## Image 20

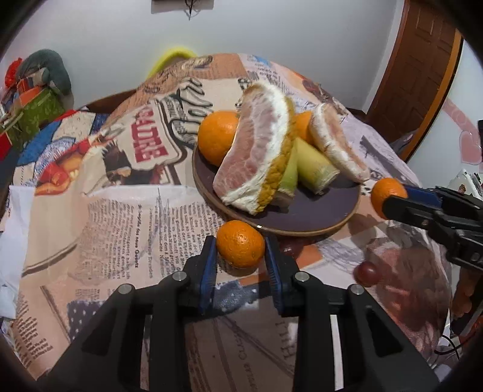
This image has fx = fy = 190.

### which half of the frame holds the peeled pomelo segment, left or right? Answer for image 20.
right

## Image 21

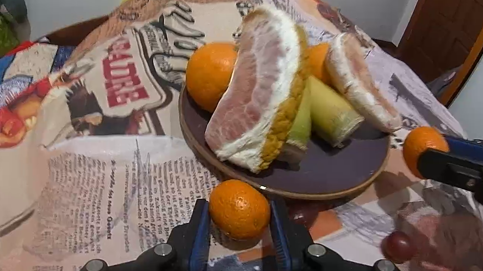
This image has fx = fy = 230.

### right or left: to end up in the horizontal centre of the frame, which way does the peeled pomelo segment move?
left

